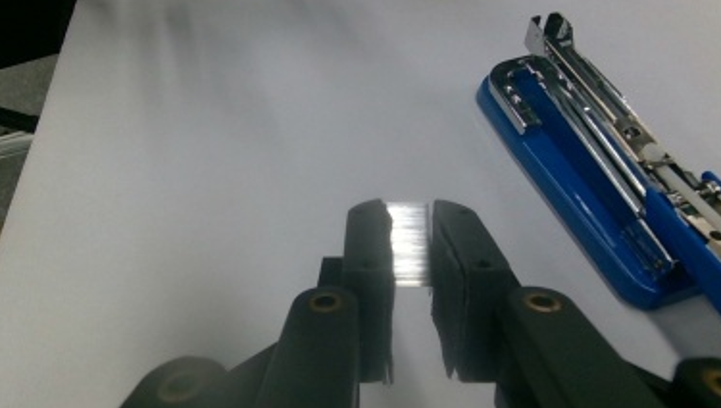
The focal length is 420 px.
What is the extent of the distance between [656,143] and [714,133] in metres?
0.07

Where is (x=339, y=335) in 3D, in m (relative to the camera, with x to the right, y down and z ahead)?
(-0.003, 0.020, 0.062)

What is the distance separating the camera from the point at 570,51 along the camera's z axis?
0.602ft

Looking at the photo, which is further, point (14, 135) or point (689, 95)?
point (14, 135)

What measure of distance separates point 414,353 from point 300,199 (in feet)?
0.28

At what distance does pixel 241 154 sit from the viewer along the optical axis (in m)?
0.21

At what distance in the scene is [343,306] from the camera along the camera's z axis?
0.223ft

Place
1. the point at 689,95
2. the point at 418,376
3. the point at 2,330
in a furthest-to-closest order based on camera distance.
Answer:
the point at 689,95
the point at 2,330
the point at 418,376

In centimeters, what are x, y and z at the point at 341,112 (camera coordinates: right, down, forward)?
(-1.0, -4.9, 22.5)

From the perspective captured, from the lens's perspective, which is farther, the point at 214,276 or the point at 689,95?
the point at 689,95

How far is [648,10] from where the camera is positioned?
0.832ft

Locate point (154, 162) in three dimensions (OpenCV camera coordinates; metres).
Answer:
(-0.105, -0.021, 0.216)

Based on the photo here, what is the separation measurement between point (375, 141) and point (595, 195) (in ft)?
0.33

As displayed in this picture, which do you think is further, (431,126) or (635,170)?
(431,126)

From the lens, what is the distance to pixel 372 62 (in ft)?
0.82

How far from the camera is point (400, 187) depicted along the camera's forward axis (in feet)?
0.63

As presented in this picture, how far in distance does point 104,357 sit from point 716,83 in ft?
1.02

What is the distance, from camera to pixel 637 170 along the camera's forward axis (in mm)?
149

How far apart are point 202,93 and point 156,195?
7.4cm

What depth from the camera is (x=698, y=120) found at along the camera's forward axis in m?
0.20

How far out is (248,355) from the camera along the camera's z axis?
153 millimetres

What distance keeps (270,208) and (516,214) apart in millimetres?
109

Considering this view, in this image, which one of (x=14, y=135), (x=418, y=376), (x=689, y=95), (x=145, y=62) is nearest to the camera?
(x=418, y=376)
